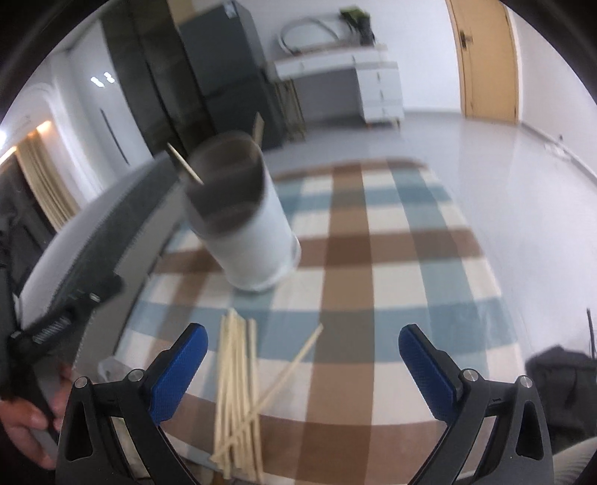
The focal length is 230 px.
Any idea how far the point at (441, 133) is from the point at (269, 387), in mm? About 1976 mm.
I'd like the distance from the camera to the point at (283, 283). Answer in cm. About 29.9 cm.
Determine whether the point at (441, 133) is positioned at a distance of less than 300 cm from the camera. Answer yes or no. Yes.
